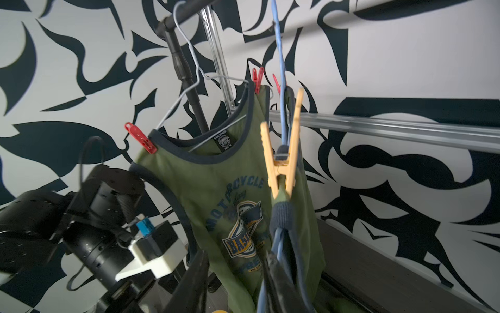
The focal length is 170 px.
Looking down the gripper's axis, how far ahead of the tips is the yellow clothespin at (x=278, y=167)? 5.1cm
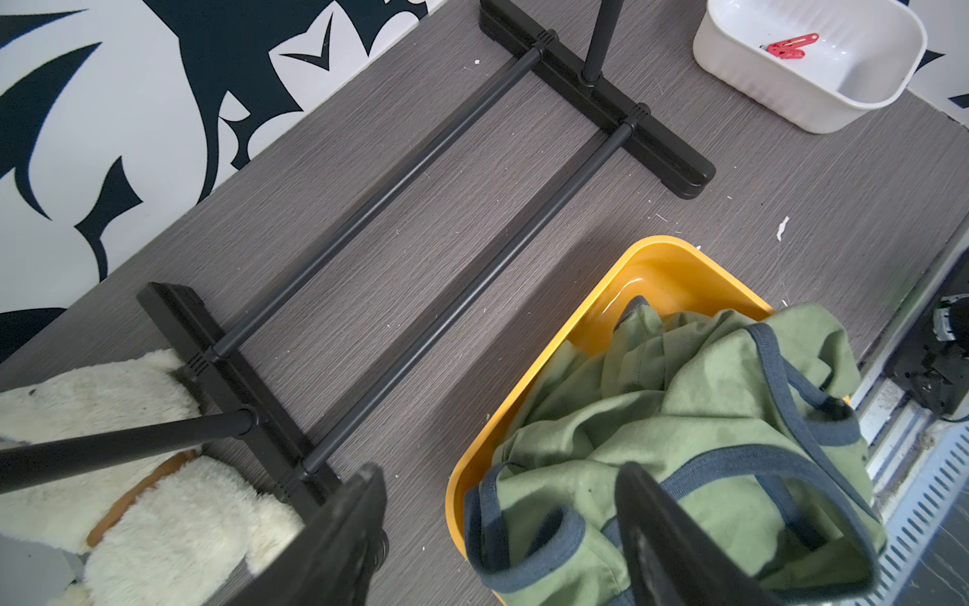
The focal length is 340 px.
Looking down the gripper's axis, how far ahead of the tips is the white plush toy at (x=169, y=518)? 11.5cm
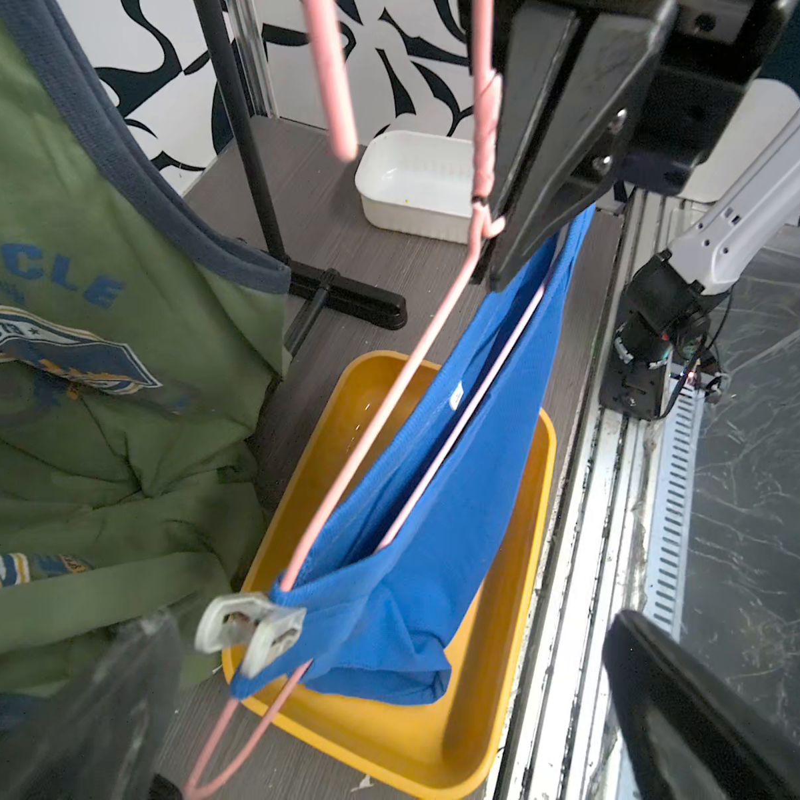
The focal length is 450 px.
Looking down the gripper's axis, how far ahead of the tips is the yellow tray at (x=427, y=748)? 16.3cm
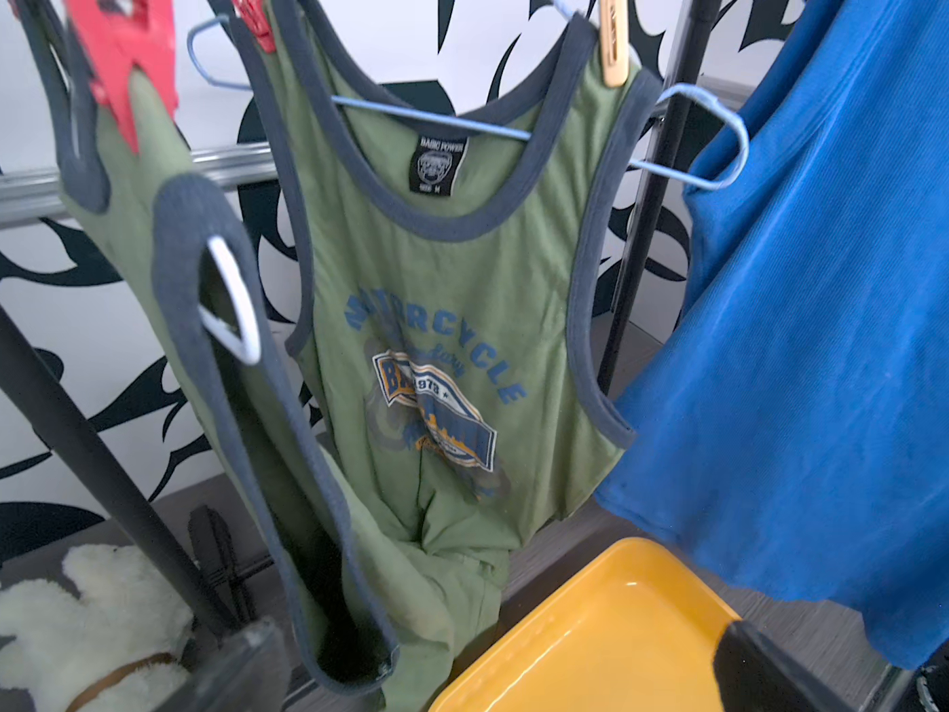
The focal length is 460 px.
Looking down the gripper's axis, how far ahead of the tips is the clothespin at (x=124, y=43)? 6.4cm
